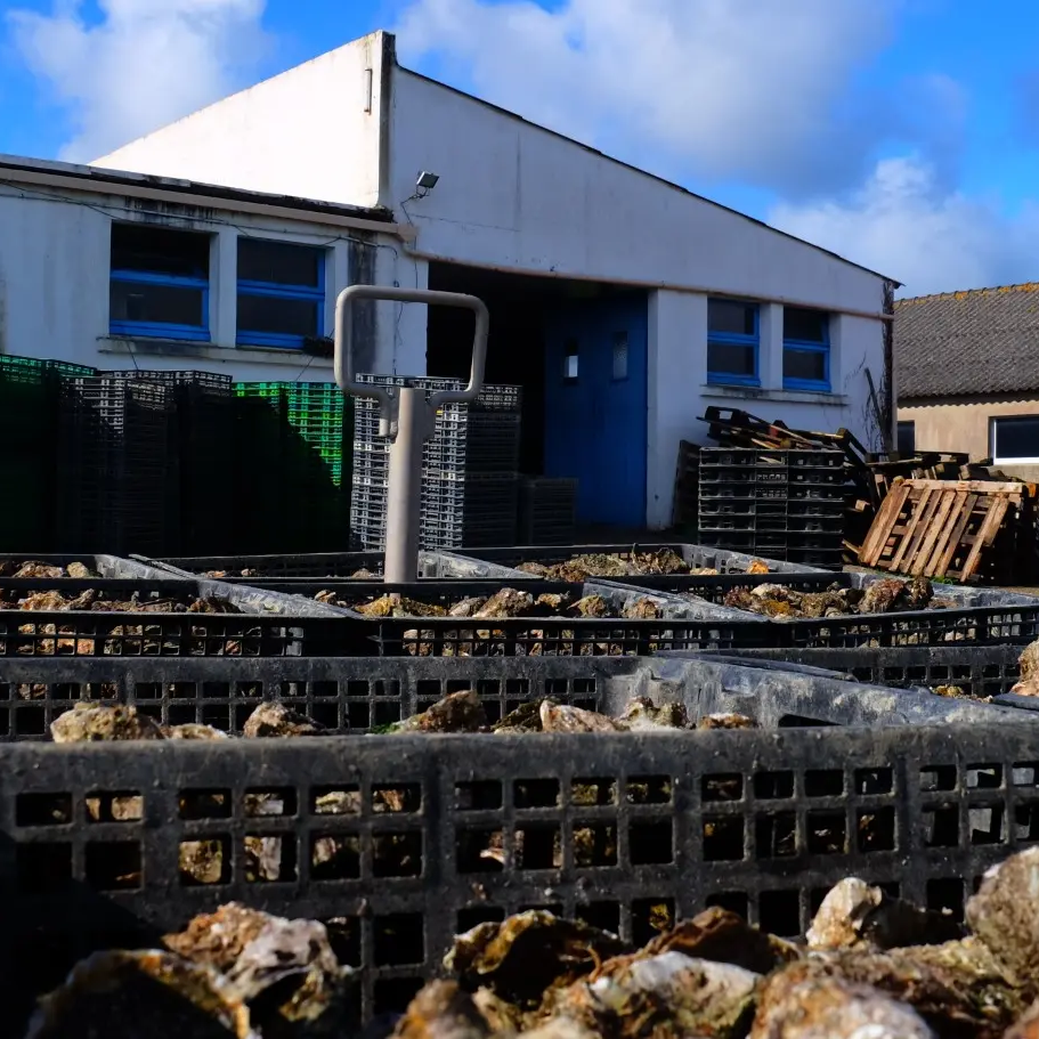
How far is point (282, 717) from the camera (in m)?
2.789
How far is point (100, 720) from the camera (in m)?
2.490
